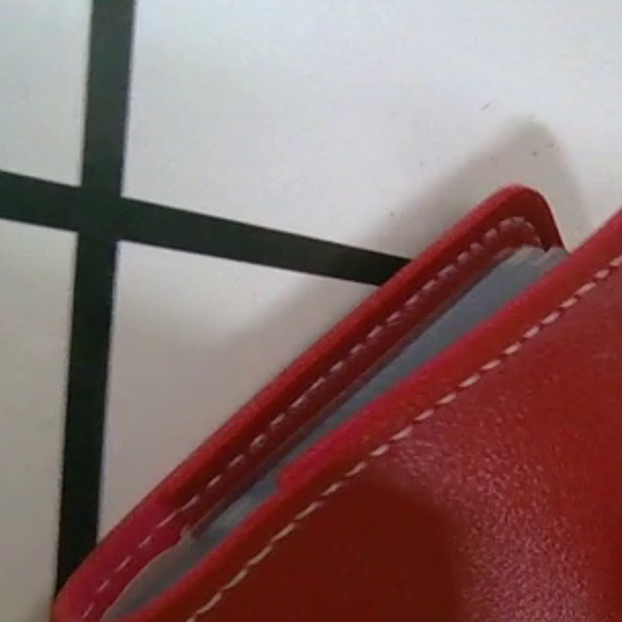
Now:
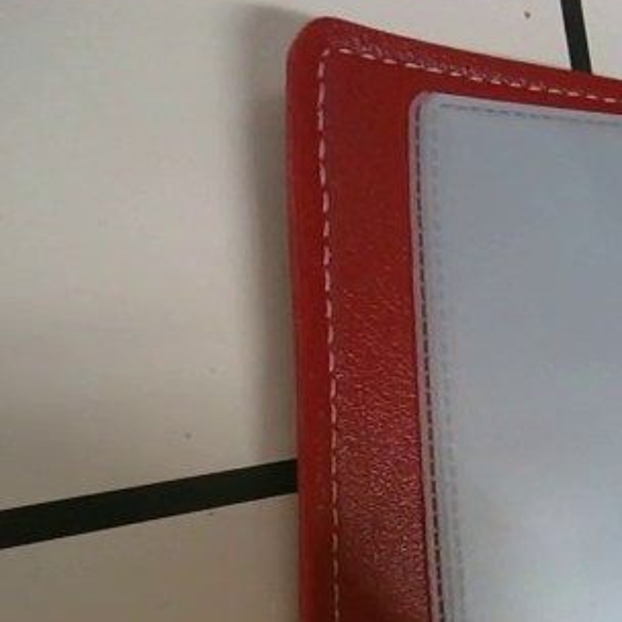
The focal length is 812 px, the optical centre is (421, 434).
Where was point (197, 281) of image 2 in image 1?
[429, 77]
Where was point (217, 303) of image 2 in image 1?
[438, 105]
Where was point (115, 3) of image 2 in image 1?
out of view
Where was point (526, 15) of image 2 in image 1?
out of view
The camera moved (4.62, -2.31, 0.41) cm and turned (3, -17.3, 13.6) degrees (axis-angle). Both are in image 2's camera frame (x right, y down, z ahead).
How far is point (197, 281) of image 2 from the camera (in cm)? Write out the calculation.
Same point in image 1: (429, 77)
Lens distortion: small
With the camera's turn undone = (429, 77) rotated by (-3, 17.3, -13.6) degrees = (595, 94)
Parallax in x = 595 - 197 = 398 px
Pixels from centre = 595 - 421 = 174 px
Depth = (focal length * move right - pixels from centre * move ahead) / parallax = (812 * 4.62 - 174 * 0.41) / 398 = (3751.44 - 71.34) / 398 = 3680.1 / 398 = 9.2 cm
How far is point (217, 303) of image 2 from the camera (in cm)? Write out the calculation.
Same point in image 1: (438, 105)
Lens distortion: small
With the camera's turn undone = (438, 105) rotated by (-3, 17.3, -13.6) degrees = (611, 118)
Parallax in x = 611 - 217 = 394 px
Pixels from centre = 611 - 421 = 190 px
Depth = (focal length * move right - pixels from centre * move ahead) / parallax = (812 * 4.62 - 190 * 0.41) / 394 = (3751.44 - 77.9) / 394 = 3673.54 / 394 = 9.3 cm
